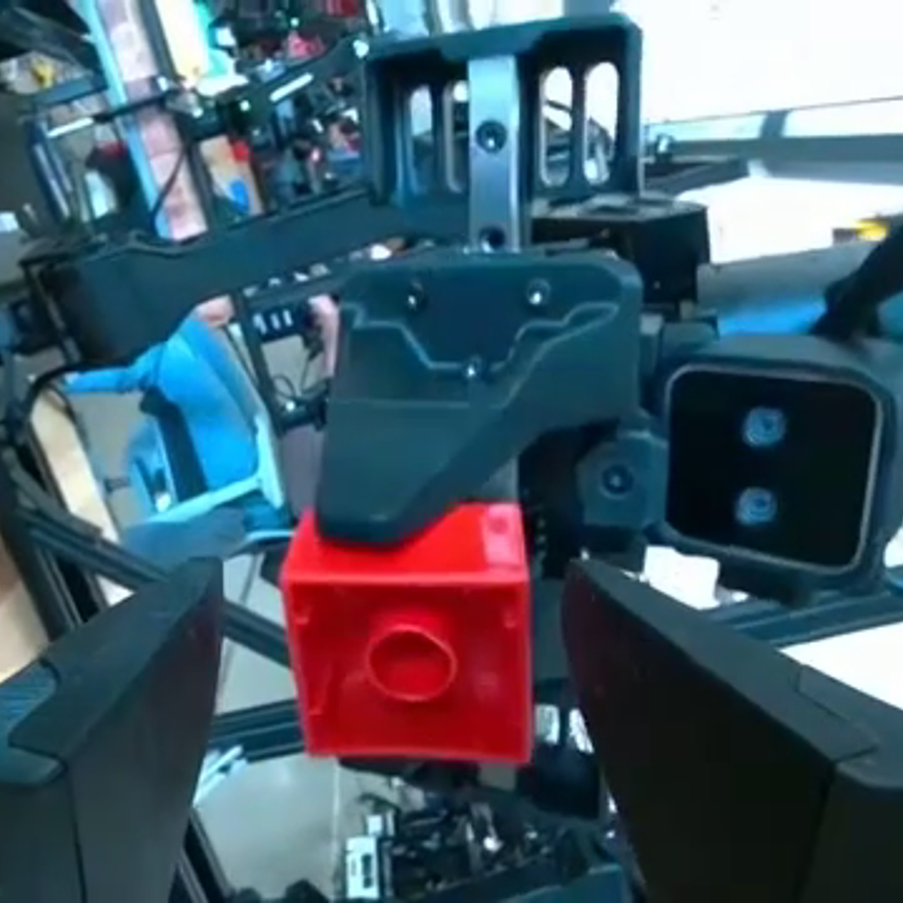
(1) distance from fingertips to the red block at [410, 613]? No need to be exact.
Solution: 0.02m
